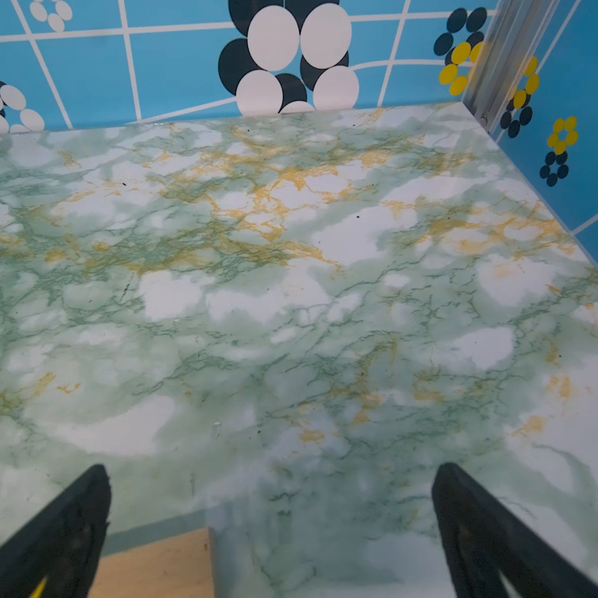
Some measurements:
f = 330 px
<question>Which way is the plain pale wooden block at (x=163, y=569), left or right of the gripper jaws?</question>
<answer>Left</answer>
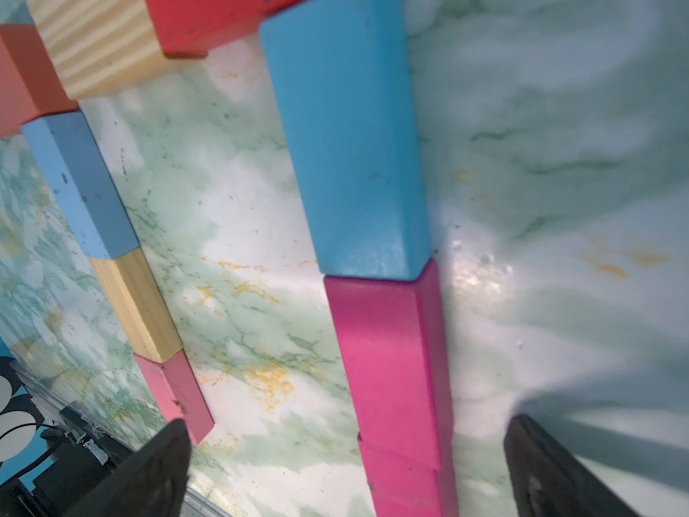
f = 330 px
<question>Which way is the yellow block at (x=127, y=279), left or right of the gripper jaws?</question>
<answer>Left</answer>
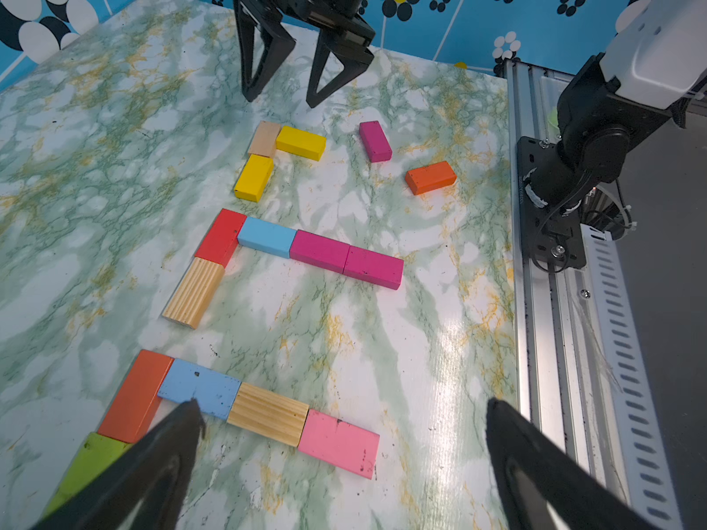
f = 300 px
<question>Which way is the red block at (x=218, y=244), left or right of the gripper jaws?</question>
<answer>Left</answer>
